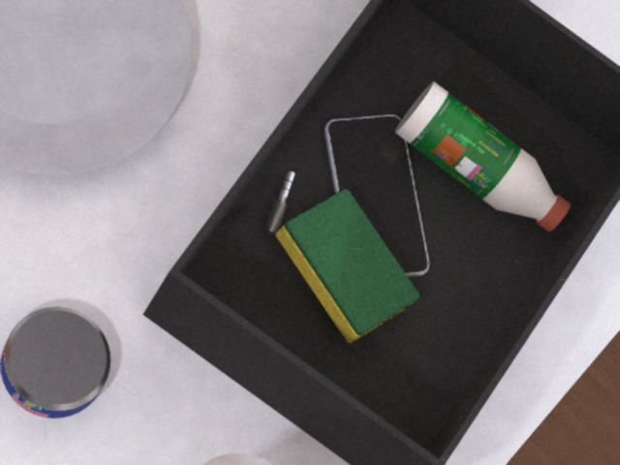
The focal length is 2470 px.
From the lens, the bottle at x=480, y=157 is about 2.1 m away.
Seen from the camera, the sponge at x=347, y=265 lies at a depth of 2.0 m.
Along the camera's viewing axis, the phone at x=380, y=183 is 2.1 m out.
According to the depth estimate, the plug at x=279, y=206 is 2.1 m from the camera.
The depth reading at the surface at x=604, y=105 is 2.1 m.
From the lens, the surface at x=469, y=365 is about 2.1 m away.
